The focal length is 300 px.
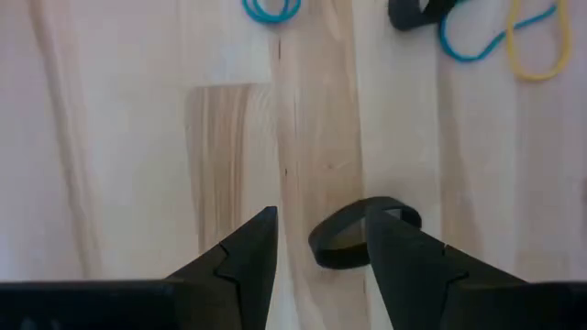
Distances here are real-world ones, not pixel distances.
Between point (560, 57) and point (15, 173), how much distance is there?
0.28 m

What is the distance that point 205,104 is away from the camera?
13.8 centimetres

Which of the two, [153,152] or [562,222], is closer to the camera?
[153,152]

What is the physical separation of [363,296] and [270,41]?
0.453ft

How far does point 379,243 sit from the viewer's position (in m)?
0.09

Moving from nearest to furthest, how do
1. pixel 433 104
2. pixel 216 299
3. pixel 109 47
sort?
pixel 216 299
pixel 109 47
pixel 433 104

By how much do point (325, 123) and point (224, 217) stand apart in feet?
0.22

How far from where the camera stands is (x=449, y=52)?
0.15 metres

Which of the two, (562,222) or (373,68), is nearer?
(373,68)

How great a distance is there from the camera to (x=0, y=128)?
0.13 meters

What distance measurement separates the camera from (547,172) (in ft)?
0.54

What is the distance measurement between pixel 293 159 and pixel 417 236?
0.08m

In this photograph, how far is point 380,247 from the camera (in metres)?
0.09

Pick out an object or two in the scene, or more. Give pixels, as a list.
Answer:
- small black band [341,247]

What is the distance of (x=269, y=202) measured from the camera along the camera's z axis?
5.76 inches

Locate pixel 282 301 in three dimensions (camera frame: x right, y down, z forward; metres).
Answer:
(-0.007, 0.069, 0.153)

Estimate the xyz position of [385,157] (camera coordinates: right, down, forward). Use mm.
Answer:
(46, -5, 151)

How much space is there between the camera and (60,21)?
0.416ft
